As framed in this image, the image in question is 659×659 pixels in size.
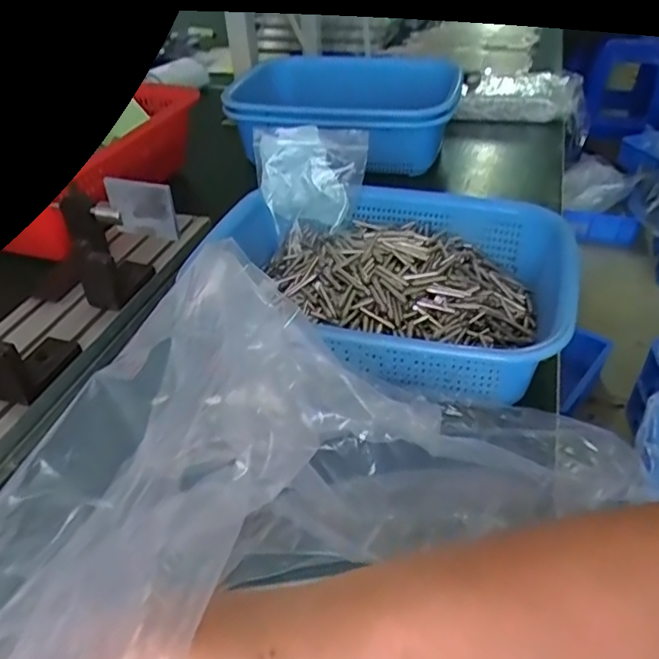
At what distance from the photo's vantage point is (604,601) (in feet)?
0.852

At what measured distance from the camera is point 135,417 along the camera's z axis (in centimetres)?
30.2

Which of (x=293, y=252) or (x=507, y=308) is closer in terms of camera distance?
(x=507, y=308)

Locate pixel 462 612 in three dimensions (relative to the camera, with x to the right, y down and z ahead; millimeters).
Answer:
(52, 111, 228)

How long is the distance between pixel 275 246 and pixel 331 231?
5.4 cm

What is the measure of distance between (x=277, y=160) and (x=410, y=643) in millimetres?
403

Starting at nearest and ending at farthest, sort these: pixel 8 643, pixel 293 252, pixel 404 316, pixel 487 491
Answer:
pixel 8 643 → pixel 487 491 → pixel 404 316 → pixel 293 252

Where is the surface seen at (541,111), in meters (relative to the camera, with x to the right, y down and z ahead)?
(0.313, -0.322, 0.859)

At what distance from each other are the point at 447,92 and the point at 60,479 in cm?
65.8

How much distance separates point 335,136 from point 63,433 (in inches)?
13.40

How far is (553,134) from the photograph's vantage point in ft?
2.884

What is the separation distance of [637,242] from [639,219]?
0.377ft

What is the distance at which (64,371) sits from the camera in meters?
0.434

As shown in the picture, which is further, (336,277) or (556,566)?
(336,277)

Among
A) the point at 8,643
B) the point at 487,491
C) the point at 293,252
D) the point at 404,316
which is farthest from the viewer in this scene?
the point at 293,252

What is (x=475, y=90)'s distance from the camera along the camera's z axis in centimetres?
88.5

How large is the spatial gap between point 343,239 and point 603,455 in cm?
27.2

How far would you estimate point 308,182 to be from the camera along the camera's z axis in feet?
1.707

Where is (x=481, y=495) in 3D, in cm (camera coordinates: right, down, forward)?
(8.6, 9.4, 33.2)

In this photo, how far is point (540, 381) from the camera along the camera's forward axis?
1.396ft

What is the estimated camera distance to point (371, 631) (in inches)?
8.52

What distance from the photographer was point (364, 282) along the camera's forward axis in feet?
1.495

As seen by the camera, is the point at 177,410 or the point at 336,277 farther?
the point at 336,277
